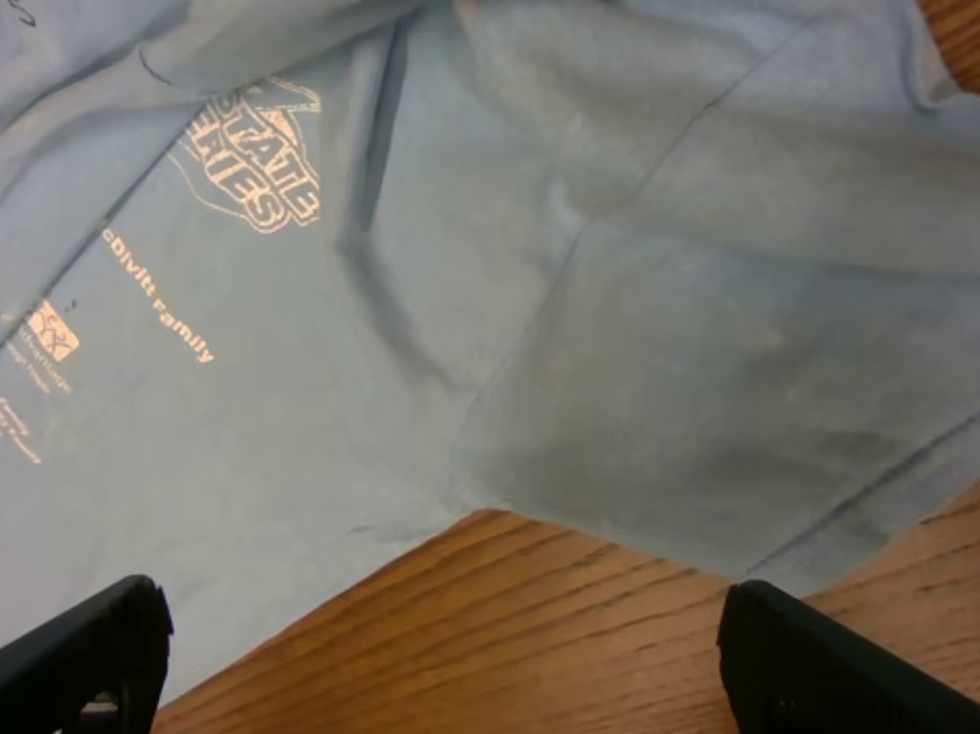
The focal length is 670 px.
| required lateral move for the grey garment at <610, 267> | Right. |
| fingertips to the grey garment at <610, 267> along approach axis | 5.1 in. |
